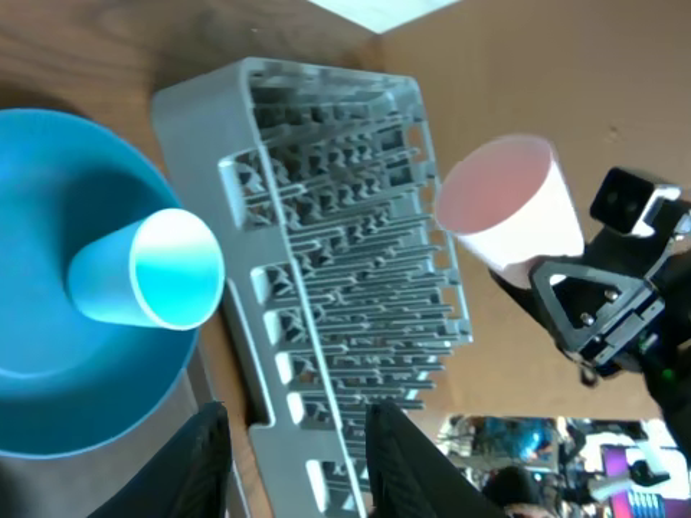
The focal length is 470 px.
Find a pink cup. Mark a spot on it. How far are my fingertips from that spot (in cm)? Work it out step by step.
Where the fingertips would meet: at (294, 425), depth ~ 9.5 cm
Pink cup: at (503, 203), depth ~ 26.8 cm
Ahead = object depth - fingertip depth = 26.8 - 9.5 = 17.3 cm
Right of the fingertips ~ 11.8 cm
Down from the fingertips ~ -6.6 cm
Straight-line distance = sqrt(ahead**2 + right**2 + down**2) = sqrt(17.3**2 + 11.8**2 + (-6.6)**2) = 22.0 cm
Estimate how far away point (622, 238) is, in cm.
33.6
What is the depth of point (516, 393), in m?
0.94
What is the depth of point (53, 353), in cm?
30.6
